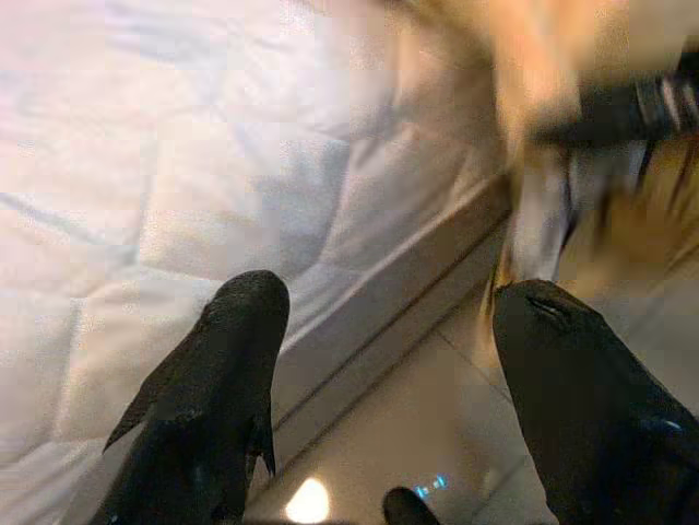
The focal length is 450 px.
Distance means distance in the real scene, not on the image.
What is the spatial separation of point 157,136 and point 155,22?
9.7 centimetres

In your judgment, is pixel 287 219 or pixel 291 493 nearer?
pixel 287 219

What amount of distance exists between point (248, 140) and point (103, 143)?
0.088 m

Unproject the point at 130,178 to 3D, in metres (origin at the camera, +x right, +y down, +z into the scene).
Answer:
(-0.133, -0.051, 0.266)

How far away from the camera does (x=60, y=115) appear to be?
27.9 cm

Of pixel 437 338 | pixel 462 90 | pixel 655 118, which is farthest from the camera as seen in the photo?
pixel 437 338

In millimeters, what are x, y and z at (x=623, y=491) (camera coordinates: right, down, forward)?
(37, 31, 62)

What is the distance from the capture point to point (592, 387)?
0.216ft

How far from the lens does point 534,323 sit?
0.275ft

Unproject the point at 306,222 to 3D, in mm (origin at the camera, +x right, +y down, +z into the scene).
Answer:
(-31, -28, 298)

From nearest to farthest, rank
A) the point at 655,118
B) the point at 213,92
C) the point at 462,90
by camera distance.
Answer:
the point at 655,118, the point at 213,92, the point at 462,90

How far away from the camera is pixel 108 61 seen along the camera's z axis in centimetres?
29.6

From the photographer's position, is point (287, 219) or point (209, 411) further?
point (287, 219)

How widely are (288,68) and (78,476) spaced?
28.8cm

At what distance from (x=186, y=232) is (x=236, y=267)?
37mm

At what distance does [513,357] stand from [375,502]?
0.742m

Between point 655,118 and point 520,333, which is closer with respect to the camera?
point 520,333

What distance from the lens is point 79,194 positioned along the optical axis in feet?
0.855

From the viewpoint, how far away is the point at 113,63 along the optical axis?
11.60 inches

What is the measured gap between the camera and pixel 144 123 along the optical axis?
277 mm

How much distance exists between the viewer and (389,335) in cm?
59.4

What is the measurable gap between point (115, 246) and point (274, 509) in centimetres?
61.0

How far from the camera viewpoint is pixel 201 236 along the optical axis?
269 mm
